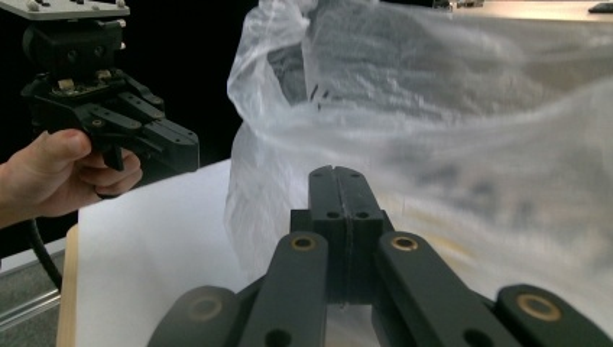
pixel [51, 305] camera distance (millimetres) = 1292
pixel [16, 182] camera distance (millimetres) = 242
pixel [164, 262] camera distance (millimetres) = 387
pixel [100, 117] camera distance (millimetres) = 215
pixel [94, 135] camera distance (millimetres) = 212
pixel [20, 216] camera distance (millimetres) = 269
